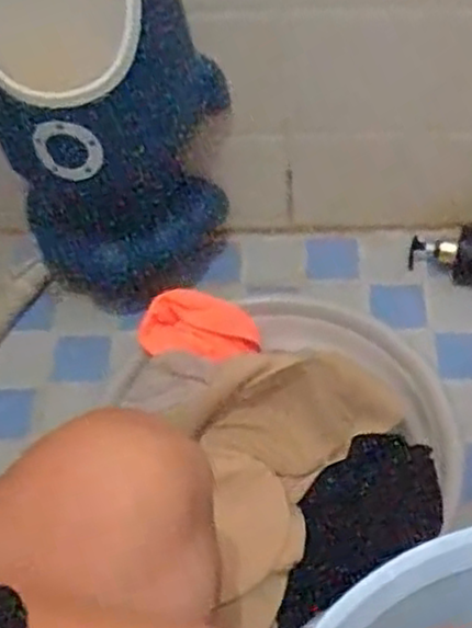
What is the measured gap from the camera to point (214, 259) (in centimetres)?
103.9

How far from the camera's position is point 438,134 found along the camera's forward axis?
0.988 m

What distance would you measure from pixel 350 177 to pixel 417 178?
0.282 feet

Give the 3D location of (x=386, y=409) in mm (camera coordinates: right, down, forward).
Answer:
(148, 94, 764)

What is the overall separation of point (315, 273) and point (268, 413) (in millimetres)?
347

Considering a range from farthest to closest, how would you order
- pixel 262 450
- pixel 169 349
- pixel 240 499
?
1. pixel 169 349
2. pixel 262 450
3. pixel 240 499

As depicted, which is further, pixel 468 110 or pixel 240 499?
pixel 468 110

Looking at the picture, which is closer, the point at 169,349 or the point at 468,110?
the point at 169,349

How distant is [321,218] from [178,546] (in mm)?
701

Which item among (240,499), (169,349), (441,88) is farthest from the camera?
(441,88)

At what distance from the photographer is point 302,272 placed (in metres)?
1.033

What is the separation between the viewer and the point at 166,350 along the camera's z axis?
2.670 ft

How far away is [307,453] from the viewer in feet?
2.491

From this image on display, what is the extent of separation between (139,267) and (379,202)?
0.330 metres

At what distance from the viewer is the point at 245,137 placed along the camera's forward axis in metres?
0.969

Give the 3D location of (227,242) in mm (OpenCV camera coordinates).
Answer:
(-9, -91, 1056)

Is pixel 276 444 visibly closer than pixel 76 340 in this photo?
Yes

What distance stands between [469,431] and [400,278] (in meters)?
0.231

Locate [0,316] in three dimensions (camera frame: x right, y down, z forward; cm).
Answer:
(-28.3, 0.6, 98.7)

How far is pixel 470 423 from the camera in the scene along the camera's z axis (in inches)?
34.99

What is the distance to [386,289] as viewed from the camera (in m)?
1.025

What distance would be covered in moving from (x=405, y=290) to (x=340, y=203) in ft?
0.468

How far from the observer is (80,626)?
0.391 m
